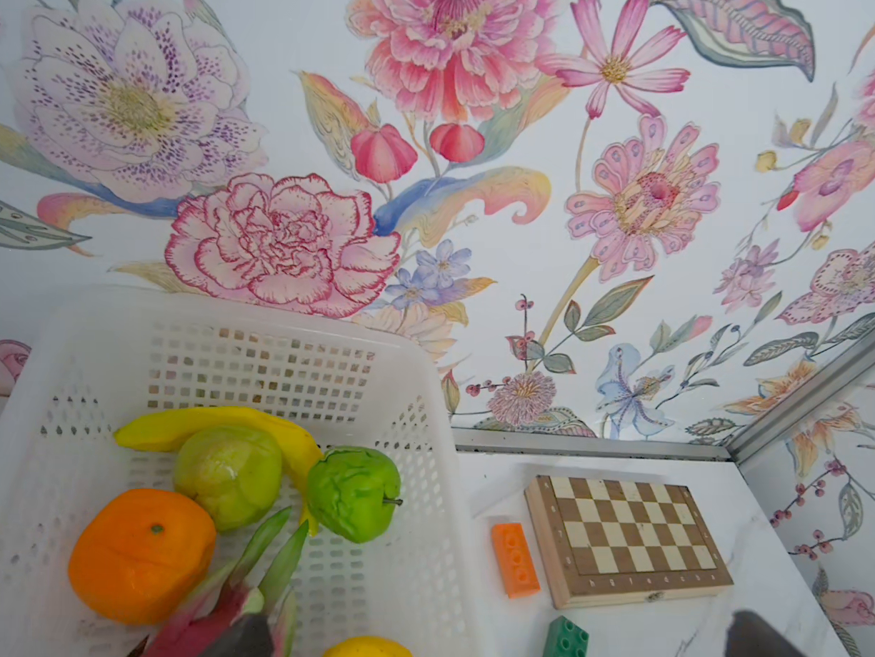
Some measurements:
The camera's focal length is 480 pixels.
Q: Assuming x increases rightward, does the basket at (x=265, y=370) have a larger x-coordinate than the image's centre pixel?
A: no
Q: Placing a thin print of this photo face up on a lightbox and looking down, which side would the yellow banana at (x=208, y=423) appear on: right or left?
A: left
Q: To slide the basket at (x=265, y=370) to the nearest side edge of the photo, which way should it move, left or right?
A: left
